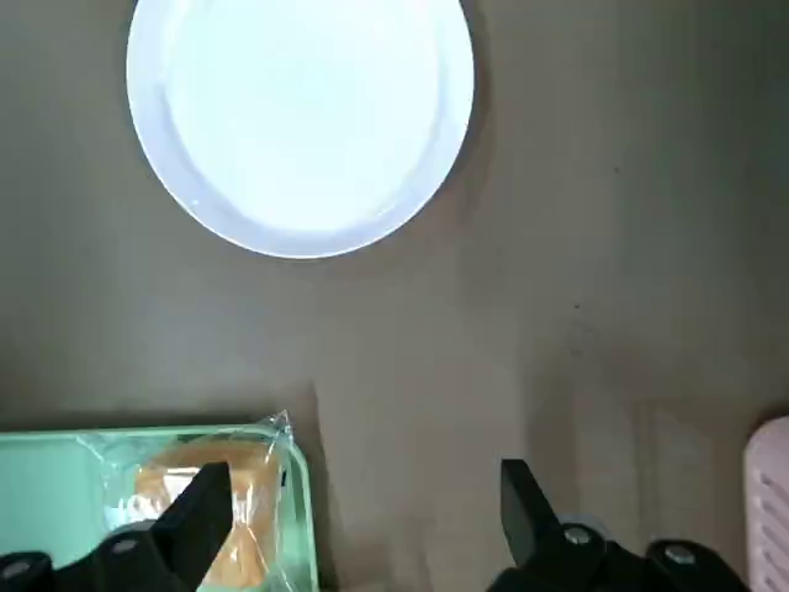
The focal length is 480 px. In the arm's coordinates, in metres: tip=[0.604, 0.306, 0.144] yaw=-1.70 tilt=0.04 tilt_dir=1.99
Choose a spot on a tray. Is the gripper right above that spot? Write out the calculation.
Tray: at (51, 492)
Where the gripper would land: (391, 355)
Error right in the picture ~ -0.224 m
Error up in the picture ~ -0.093 m
Picture right, in the arm's axes = (cos(yaw), sin(yaw)) = (cos(-1.70), sin(-1.70)) = (-0.129, -0.992)
Picture up, in the arm's axes = (-sin(yaw), cos(yaw)) = (0.992, -0.129)
Move = error right * picture right + error up * picture up = -0.224 * (-0.129, -0.992) + (-0.093) * (0.992, -0.129) = (-0.063, 0.234) m
Target = tip + move = (0.604, 0.306) + (-0.063, 0.234) = (0.541, 0.540) m
Distance to move = sqrt((-0.063)**2 + 0.234**2) = 0.242 m
Lined up (within 0.02 m)? 0.242 >= 0.02, so no
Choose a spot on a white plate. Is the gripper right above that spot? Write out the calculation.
White plate: at (302, 123)
Where the gripper would land: (391, 355)
Error right in the picture ~ -0.049 m
Error up in the picture ~ 0.137 m
Picture right, in the arm's axes = (cos(yaw), sin(yaw)) = (cos(-1.70), sin(-1.70)) = (-0.129, -0.992)
Picture up, in the arm's axes = (-sin(yaw), cos(yaw)) = (0.992, -0.129)
Move = error right * picture right + error up * picture up = -0.049 * (-0.129, -0.992) + 0.137 * (0.992, -0.129) = (0.142, 0.031) m
Target = tip + move = (0.604, 0.306) + (0.142, 0.031) = (0.746, 0.337) m
Distance to move = sqrt(0.142**2 + 0.031**2) = 0.145 m
Lined up (within 0.02 m)? 0.145 >= 0.02, so no
